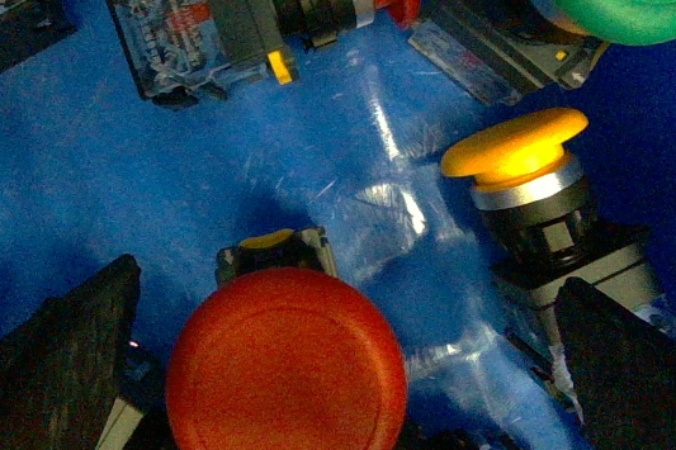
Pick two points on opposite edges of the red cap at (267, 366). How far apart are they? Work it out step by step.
Actual span ≈ 3.6 cm
Edges: (169, 366), (403, 366)
Span in pixels = 403 - 169 = 234 px
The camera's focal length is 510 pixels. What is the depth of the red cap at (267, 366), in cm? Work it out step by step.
Distance = focal length × actual span / span in pixels = 510 × 3.6 / 234 = 7.8 cm
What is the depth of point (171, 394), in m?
0.076
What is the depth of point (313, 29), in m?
0.130
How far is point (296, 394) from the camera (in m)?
0.074
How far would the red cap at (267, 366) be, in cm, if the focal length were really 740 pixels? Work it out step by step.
Distance = focal length × actual span / span in pixels = 740 × 3.6 / 234 = 11.4 cm
